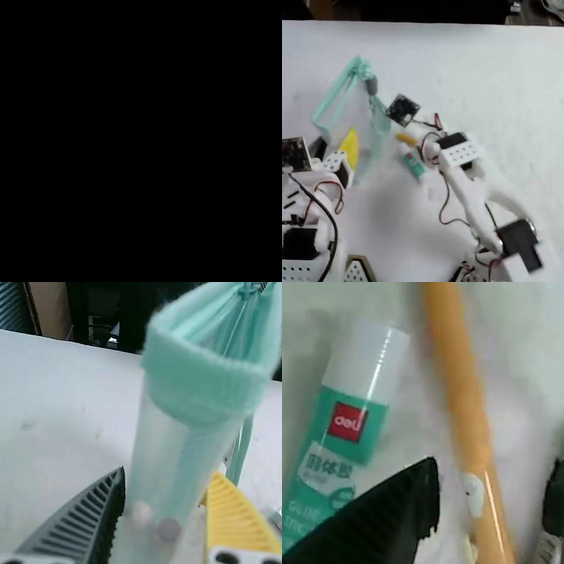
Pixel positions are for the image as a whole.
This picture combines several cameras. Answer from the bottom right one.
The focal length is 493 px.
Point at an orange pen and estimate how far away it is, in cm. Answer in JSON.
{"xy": [469, 449], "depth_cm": 15.3}
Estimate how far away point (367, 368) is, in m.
0.14
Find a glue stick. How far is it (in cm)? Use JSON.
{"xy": [338, 449], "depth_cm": 13.5}
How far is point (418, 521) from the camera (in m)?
0.12
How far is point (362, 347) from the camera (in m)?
0.14
